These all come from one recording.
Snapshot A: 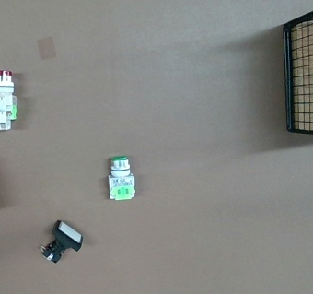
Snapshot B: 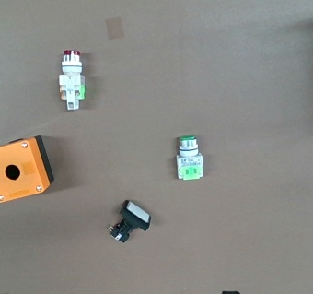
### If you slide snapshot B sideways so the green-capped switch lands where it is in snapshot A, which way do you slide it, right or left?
left

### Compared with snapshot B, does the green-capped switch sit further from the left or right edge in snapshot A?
right

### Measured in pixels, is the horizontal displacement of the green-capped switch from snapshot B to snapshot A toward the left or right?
left

